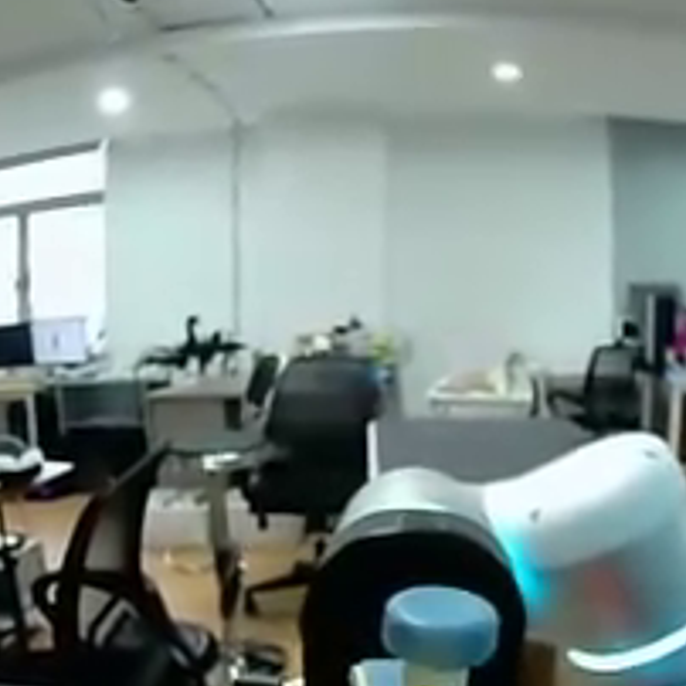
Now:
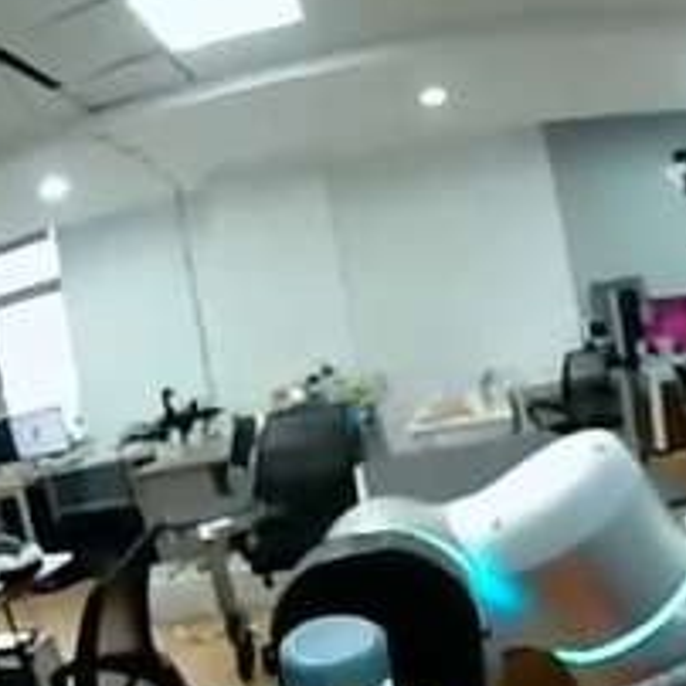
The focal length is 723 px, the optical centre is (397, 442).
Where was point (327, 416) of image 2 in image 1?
[349, 368]
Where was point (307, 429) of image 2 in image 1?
[327, 379]
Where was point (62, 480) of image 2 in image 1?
[74, 391]
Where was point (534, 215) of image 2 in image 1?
[586, 205]
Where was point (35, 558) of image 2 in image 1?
[35, 463]
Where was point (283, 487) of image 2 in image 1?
[294, 432]
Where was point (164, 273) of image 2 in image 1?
[209, 202]
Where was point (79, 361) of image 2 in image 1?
[110, 276]
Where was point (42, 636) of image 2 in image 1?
[29, 542]
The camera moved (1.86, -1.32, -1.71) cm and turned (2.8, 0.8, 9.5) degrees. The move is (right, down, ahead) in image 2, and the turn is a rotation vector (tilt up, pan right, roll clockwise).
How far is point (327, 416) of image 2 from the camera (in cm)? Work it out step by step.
In image 1: (349, 368)
Lens distortion: small
With the camera's turn undone = (349, 368) rotated by (-2.8, -0.8, -9.5) degrees = (330, 413)
Parallax in x = 330 - 327 = 3 px, too small to triangulate
Depth by eye ~ 314.8 cm
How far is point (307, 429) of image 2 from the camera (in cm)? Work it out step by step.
In image 1: (327, 379)
Lens distortion: small
With the camera's turn undone = (327, 379) rotated by (-2.8, -0.8, -9.5) degrees = (311, 427)
Parallax in x = 311 - 307 = 4 px, too small to triangulate
Depth by eye ~ 308.9 cm
